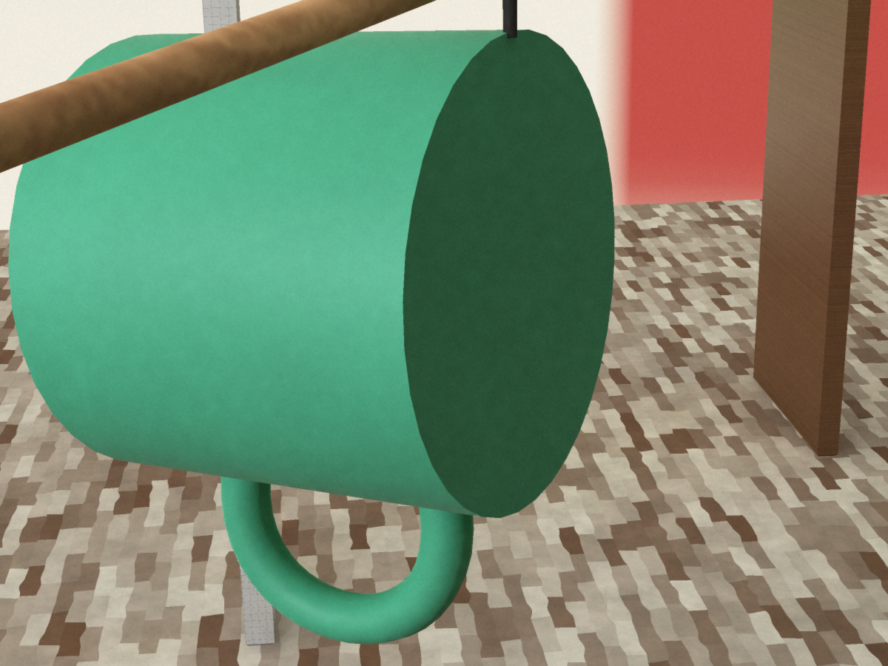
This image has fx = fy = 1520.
In this image, is the surface at column 565, row 547 over 60 inches away from the camera? Write 1 for yes and 0 for no.
1
camera to the mug at pixel column 333, row 292 distance pls
Give it in inches.
Somewhere near 9.1 inches.
Tell me how far into the scene the surface at column 360, row 630 sits, measured from the camera. Give it in inches.
It's 11.7 inches away.
How far does the surface at column 519, row 386 lie from the point of view of this shot? Give it in inches.
10.4 inches from the camera.
I need to know which is nearer the camera, the surface at column 421, row 159 or the surface at column 780, row 429.
Should be the surface at column 421, row 159.
What's the distance from my viewpoint to the surface at column 485, row 431? Give it in inches.
Approximately 10.0 inches.
Estimate the distance from the camera to the surface at column 216, row 488. Give it in inches.
Approximately 100.2 inches.
In three-dimensional space, how far apart are the mug at pixel column 333, row 292 and the surface at column 519, row 386? Give it in inches.
It's about 1.9 inches.
